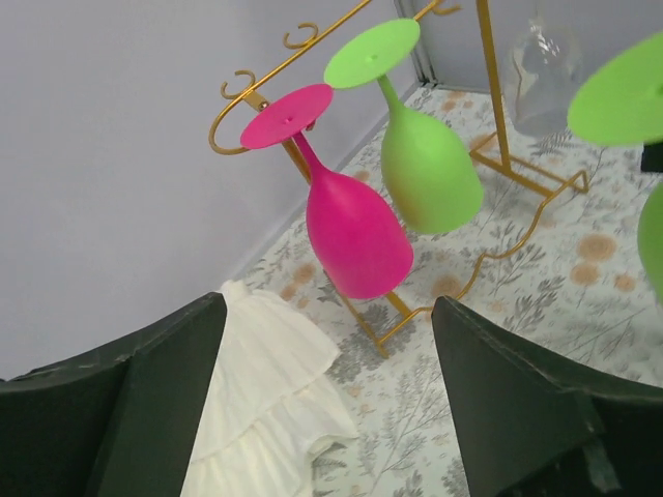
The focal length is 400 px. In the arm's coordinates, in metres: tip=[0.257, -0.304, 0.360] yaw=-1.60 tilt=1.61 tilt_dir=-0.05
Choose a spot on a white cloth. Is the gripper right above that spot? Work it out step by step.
White cloth: at (275, 413)
Spot straight below the gripper: (471, 493)
Offset right in the image ≈ -0.203 m
Offset up in the image ≈ 0.094 m
Image right, in the arm's axes = (cos(yaw), sin(yaw)) = (cos(-1.60), sin(-1.60)) = (-0.029, -1.000)
Image up, in the arm's axes = (-sin(yaw), cos(yaw)) = (1.000, -0.029)
Move = offset right × image right + offset up × image up = -0.203 × (-0.029, -1.000) + 0.094 × (1.000, -0.029) = (0.100, 0.200) m
Target = tip + move = (0.257, -0.304) + (0.100, 0.200) = (0.357, -0.104) m
Distance to move = √(0.100² + 0.200²) = 0.224 m
Lined up (within 0.02 m)? 0.224 ≥ 0.02, so no
